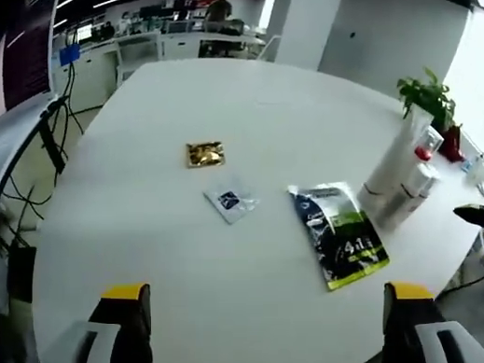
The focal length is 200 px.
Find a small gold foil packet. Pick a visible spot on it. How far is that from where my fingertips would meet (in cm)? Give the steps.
Where the fingertips would meet: at (263, 272), depth ≈ 12.4 cm
Small gold foil packet: at (205, 154), depth ≈ 31.2 cm
Forward = object depth - fingertip depth = 31.2 - 12.4 = 18.8 cm
Right of the fingertips ≈ -9.9 cm
Down from the fingertips ≈ -12.0 cm
Total distance = sqrt(forward^2 + right^2 + down^2) = sqrt(18.8^2 + (-9.9)^2 + (-12.0)^2) = 24.4 cm
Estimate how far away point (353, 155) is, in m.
0.41
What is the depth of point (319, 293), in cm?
20.2
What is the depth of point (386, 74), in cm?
200.7
